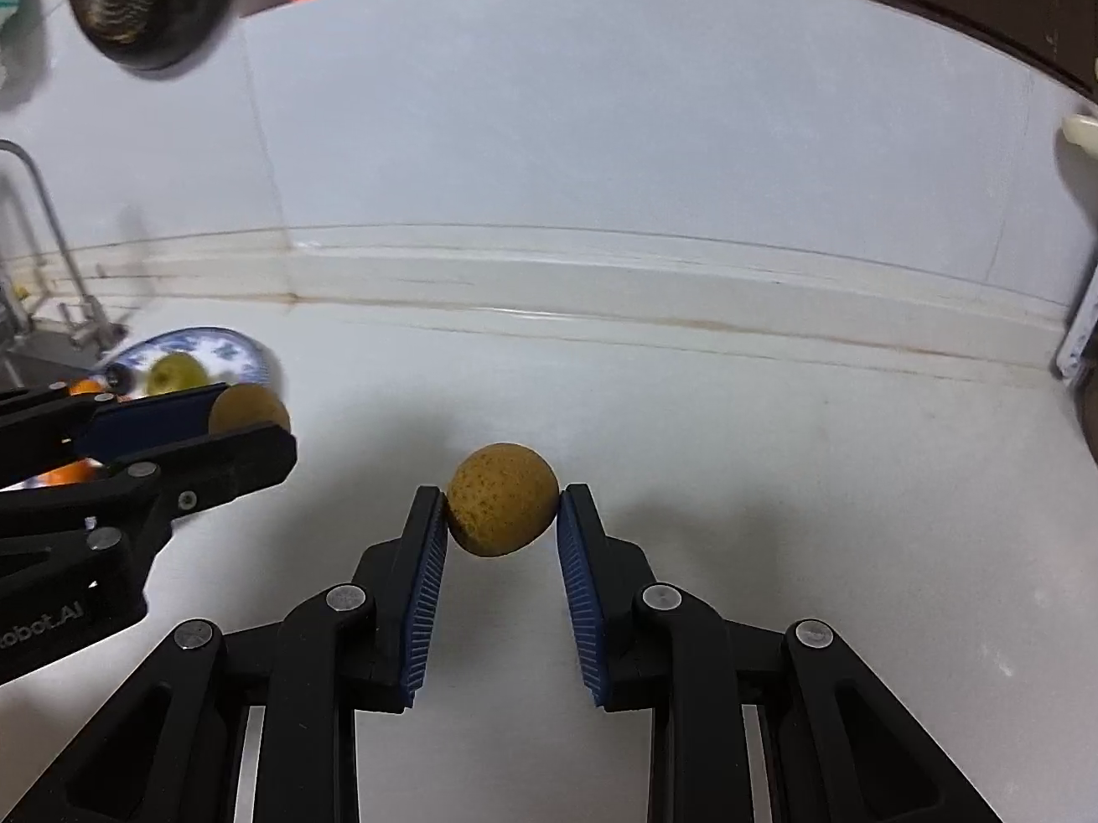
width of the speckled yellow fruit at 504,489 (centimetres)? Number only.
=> 2.6
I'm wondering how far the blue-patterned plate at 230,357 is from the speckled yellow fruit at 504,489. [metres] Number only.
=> 0.320
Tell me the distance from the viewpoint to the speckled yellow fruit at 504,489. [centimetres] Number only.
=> 11.4
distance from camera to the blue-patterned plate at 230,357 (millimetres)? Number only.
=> 356
